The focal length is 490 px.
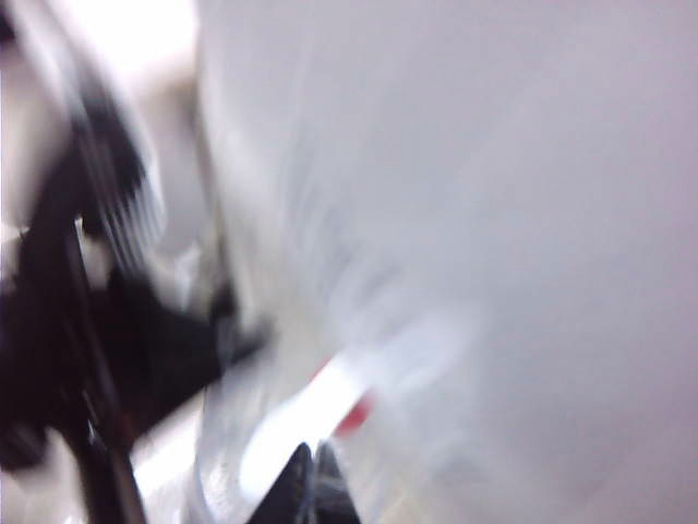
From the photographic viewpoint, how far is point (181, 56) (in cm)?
27.8

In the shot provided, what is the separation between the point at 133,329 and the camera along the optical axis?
0.187m

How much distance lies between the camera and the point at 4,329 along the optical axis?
0.531 ft

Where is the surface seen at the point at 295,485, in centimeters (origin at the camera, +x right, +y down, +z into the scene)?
(-1.0, 3.8, 8.4)

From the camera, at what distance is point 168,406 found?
0.186m

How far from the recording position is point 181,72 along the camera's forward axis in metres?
0.279

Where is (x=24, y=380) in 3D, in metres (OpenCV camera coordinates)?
(-0.105, 0.038, 0.158)

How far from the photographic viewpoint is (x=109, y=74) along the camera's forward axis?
0.268 m

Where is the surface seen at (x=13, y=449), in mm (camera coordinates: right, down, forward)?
(-110, 61, 159)

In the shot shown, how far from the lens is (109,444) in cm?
17.1

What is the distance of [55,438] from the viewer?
6.45 inches

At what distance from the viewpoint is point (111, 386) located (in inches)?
6.72
